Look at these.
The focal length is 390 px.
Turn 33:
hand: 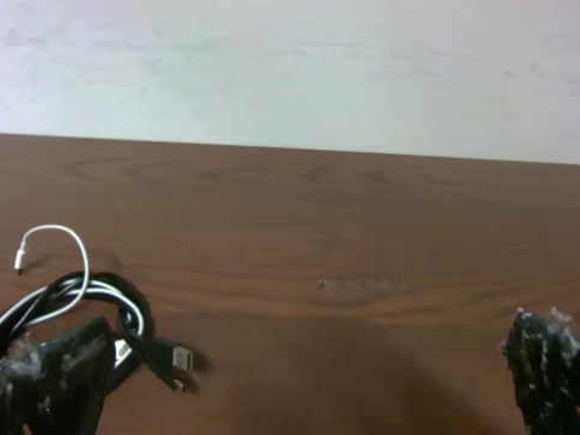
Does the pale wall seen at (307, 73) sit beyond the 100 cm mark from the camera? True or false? False
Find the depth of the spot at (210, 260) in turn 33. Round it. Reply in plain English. The spot at (210, 260) in turn 33 lies at roughly 38 cm from the camera.
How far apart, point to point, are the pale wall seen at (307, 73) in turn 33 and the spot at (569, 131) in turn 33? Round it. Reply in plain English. The Euclidean distance from the pale wall seen at (307, 73) in turn 33 to the spot at (569, 131) in turn 33 measures 40 cm.
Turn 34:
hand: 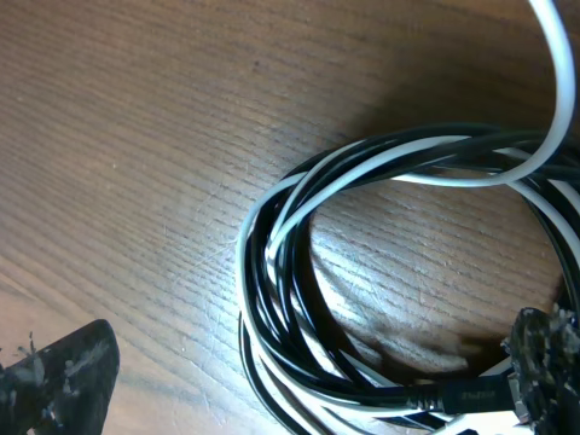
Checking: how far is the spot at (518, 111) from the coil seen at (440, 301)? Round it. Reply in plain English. Straight-line distance, the spot at (518, 111) to the coil seen at (440, 301): 7 cm.
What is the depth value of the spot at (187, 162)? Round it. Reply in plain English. The estimated depth of the spot at (187, 162) from the camera is 16 cm.
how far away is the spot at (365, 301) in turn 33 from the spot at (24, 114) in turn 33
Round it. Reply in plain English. Straight-line distance, the spot at (24, 114) in turn 33 to the spot at (365, 301) in turn 33: 58 cm.
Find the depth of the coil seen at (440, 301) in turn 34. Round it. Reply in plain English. The camera is separated from the coil seen at (440, 301) in turn 34 by 14 cm.
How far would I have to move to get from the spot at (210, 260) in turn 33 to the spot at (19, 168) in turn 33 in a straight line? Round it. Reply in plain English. Straight-line distance, the spot at (210, 260) in turn 33 to the spot at (19, 168) in turn 33: 34 cm.
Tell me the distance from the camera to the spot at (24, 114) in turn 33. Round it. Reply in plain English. The photo places the spot at (24, 114) in turn 33 at a depth of 60 cm.
